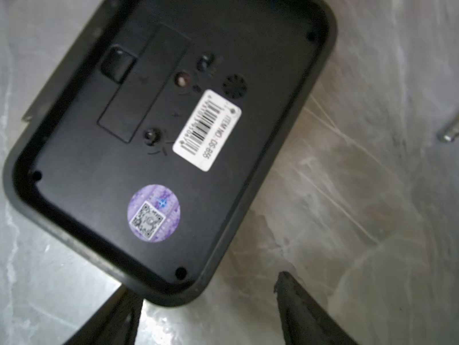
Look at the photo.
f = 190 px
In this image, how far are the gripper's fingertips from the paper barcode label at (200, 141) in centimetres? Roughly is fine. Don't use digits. Six centimetres.
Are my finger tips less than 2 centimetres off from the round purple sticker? No.
